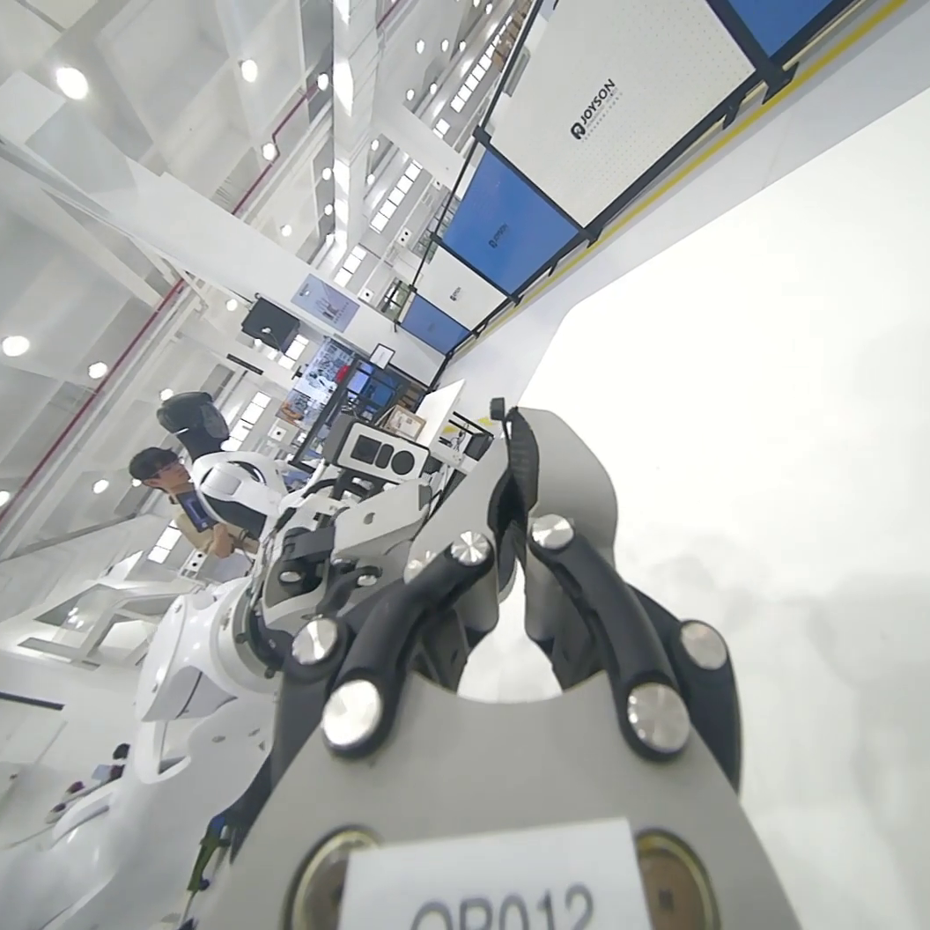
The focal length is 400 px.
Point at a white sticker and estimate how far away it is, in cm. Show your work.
Location: (573, 876)
Endpoints: (346, 874), (638, 874)
Apparent span = 638 - 346 = 292 px
Actual span ≈ 3.4 cm
Distance from the camera = focal length · actual span / apparent span = 400 · 3.4 / 292 = 4.7 cm
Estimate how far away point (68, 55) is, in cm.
277.3
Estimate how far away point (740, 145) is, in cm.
176.3
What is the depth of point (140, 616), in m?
5.09
